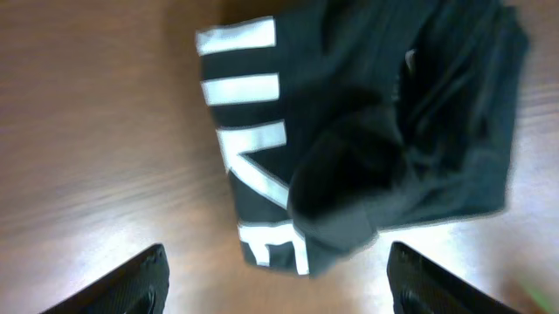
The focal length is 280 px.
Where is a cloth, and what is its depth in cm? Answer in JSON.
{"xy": [360, 88], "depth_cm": 17.9}
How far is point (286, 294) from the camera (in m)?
0.304
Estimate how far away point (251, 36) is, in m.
0.163
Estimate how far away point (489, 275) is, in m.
0.324
